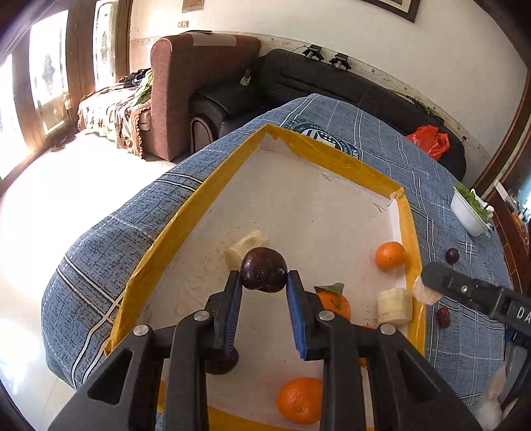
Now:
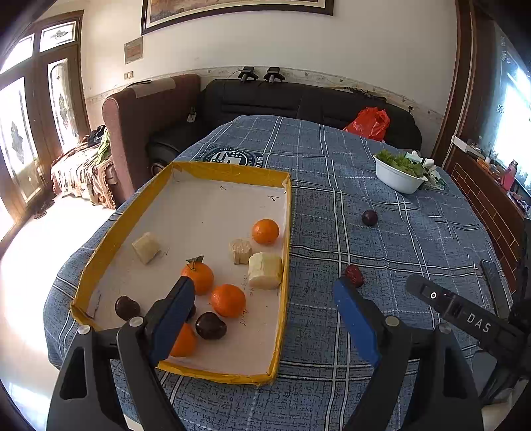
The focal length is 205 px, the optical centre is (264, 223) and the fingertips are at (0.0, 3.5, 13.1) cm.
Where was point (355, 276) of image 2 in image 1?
[446, 318]
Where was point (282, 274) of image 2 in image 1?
[415, 317]
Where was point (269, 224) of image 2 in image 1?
[400, 250]
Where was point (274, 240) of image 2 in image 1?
[396, 268]
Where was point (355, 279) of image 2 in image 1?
[446, 323]
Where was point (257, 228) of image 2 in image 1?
[386, 252]
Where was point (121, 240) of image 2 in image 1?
[193, 223]
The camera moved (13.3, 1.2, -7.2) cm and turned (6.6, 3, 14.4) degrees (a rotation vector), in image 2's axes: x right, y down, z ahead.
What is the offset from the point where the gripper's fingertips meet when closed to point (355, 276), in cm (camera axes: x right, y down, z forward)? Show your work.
Same point in image 1: (446, 318)
Lens distortion: too large to triangulate
Estimated depth ≈ 22.9 cm
Right of the camera ≈ 11.3 cm
Down from the camera ≈ 6.7 cm
From the fingertips = (right, down, depth) - fingertips = (11.3, 6.7, 22.9) - (0.0, 3.5, 13.1) = (11.3, 3.2, 9.8) cm
Between the fingers? no
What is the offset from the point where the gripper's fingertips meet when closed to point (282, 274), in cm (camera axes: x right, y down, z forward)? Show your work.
Same point in image 1: (415, 317)
Lens distortion: too large to triangulate
Estimated depth ≈ 21.1 cm
Right of the camera ≈ 1.9 cm
Down from the camera ≈ 5.4 cm
From the fingertips = (right, down, depth) - fingertips = (1.9, 5.4, 21.1) - (0.0, 3.5, 13.1) = (1.9, 1.9, 8.0) cm
Between the fingers? no
